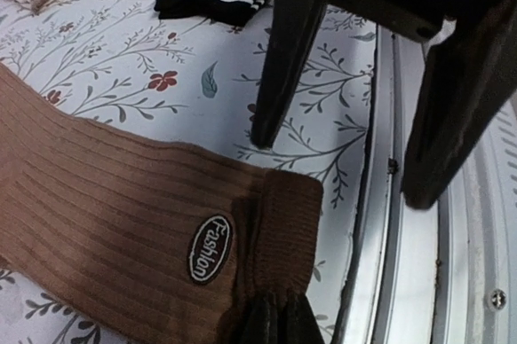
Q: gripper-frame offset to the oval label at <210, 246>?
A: left: 27 mm; up: 11 mm; forward: 18 mm
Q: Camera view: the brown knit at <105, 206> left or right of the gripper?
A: left
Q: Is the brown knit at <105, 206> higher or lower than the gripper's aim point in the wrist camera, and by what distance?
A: up: 21 mm
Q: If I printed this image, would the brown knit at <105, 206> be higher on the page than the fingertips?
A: yes
